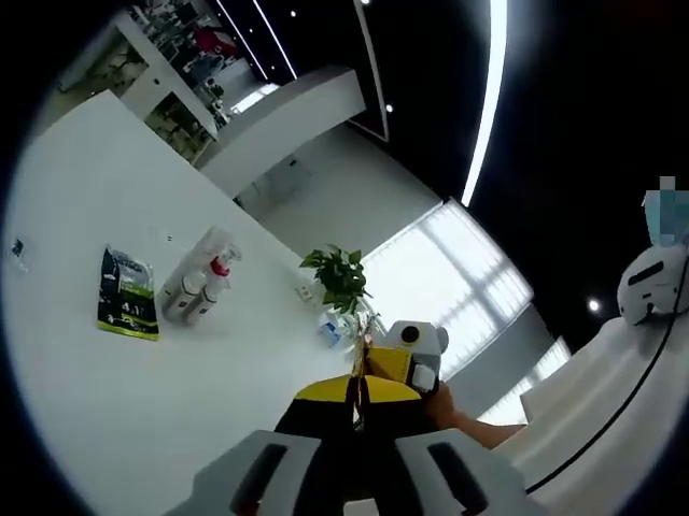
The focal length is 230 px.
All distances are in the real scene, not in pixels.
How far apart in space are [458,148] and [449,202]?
753 millimetres

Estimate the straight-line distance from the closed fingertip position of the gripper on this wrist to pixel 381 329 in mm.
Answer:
2388

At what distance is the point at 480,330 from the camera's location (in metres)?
2.232

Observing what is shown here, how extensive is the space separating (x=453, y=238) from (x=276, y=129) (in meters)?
2.502

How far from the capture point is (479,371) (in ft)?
6.873

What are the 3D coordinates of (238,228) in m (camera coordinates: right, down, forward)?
(-0.506, -0.190, 0.886)

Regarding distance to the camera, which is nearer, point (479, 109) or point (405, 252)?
point (479, 109)

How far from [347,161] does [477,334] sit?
2943 millimetres

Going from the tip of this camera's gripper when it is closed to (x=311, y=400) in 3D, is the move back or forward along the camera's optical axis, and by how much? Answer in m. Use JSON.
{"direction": "back", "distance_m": 0.044}

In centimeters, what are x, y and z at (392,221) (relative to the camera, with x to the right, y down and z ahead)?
(46.7, -62.3, 276.1)

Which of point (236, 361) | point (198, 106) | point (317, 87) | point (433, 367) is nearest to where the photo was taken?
point (433, 367)

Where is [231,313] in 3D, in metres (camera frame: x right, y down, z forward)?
(-0.297, 0.100, 0.487)

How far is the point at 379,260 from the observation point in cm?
269.2

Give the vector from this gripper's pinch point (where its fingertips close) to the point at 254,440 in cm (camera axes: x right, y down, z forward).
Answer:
(-2.8, 0.1, -7.4)

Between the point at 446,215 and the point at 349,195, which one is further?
the point at 349,195

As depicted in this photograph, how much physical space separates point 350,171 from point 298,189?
0.801m

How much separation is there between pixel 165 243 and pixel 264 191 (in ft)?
10.595

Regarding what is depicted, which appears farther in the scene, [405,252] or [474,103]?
[405,252]

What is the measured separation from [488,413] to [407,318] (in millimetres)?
1551

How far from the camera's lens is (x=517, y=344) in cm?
207.7

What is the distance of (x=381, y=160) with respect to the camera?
120.27 inches

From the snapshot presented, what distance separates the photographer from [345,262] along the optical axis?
1.266 m

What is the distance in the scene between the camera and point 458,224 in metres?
2.624

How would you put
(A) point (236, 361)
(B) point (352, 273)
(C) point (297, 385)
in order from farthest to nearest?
(B) point (352, 273)
(C) point (297, 385)
(A) point (236, 361)

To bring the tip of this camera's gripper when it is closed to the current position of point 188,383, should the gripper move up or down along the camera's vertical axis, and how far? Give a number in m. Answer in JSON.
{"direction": "down", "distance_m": 0.118}

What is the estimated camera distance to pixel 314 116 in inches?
89.35

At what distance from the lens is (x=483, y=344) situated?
2.178 meters
